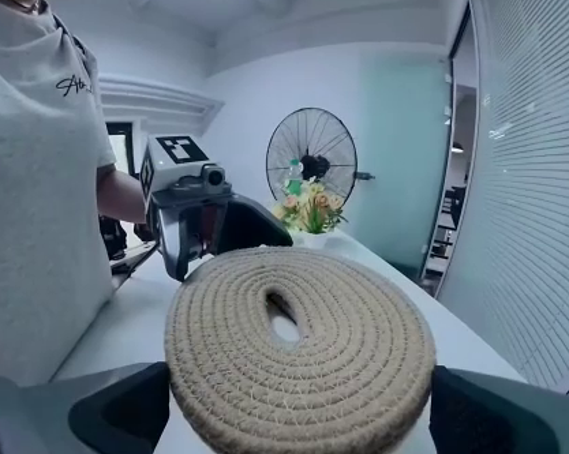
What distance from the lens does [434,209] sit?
1.828 metres

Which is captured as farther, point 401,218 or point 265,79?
point 265,79

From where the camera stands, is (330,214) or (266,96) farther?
(266,96)

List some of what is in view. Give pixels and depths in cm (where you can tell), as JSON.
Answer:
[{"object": "standing fan", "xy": [313, 160], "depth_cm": 141.9}, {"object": "lid", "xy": [296, 360]}]

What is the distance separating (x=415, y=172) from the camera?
1849 millimetres

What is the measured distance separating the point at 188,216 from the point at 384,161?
2171 mm

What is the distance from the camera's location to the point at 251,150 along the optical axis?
273.9 centimetres

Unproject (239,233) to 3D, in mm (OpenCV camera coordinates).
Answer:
(-63, 9, 287)

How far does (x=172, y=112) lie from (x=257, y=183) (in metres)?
1.573

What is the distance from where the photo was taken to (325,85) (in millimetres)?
2087

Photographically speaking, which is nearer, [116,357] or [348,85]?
[116,357]

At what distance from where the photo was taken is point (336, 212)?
54.9 cm

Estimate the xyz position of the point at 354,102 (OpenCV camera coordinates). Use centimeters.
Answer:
(69.4, -130.9, 198.7)

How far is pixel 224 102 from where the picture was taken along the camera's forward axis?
2.781 metres

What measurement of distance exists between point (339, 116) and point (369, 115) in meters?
0.314

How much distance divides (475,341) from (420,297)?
0.420 feet

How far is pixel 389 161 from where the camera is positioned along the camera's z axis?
6.399 feet

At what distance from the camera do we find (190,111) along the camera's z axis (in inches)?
110.21
